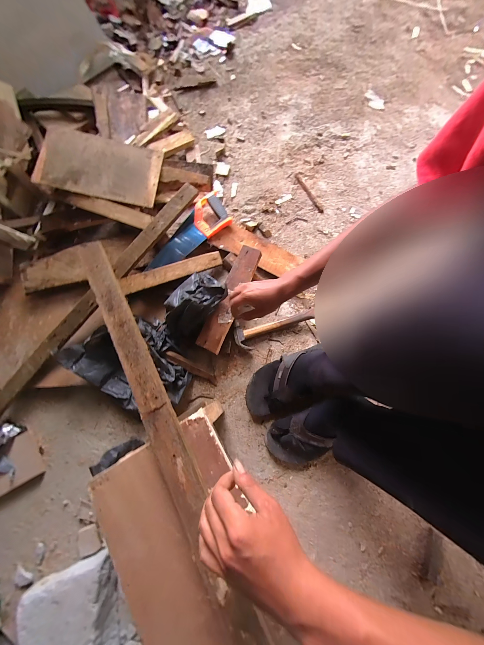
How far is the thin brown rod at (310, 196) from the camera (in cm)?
77.8
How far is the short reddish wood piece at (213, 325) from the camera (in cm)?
61.2
